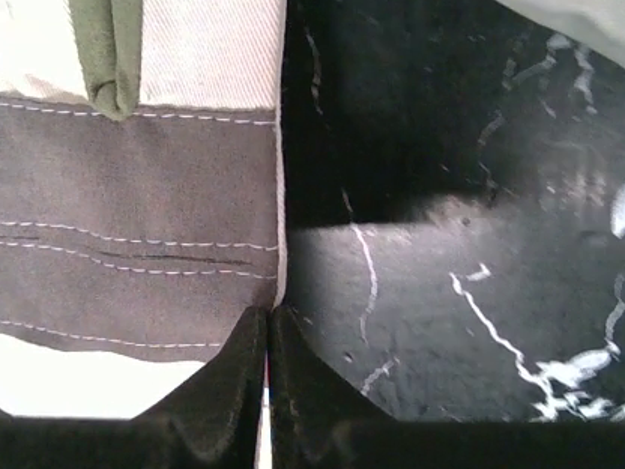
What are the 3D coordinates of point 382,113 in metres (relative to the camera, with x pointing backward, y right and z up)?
(-0.149, 0.017, 0.030)

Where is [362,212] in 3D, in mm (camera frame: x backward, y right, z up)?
(-164, 14, 6)

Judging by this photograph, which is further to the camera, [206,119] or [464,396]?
[464,396]

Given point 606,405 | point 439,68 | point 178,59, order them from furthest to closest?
1. point 606,405
2. point 439,68
3. point 178,59

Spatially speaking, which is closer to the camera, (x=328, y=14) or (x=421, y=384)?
(x=328, y=14)

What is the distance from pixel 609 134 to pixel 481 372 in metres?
0.080

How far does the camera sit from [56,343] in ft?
0.569

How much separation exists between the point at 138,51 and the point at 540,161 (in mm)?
98

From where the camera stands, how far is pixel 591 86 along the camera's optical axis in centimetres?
13.7

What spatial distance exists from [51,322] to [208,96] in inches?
3.51

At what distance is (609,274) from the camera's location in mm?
159

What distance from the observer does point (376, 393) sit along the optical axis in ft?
0.645

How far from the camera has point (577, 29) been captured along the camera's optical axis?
0.413 ft

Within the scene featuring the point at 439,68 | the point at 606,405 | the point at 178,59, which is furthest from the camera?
the point at 606,405

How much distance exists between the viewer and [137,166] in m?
0.133

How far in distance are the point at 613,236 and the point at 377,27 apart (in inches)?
3.14

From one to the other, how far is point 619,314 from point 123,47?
14.4 cm

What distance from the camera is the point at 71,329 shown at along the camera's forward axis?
16.8 cm

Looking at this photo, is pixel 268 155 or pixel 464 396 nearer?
pixel 268 155

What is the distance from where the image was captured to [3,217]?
15.0cm

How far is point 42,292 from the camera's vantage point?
162mm

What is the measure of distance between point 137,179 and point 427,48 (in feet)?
0.243

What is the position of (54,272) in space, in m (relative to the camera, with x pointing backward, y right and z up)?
(-0.157, -0.070, -0.010)
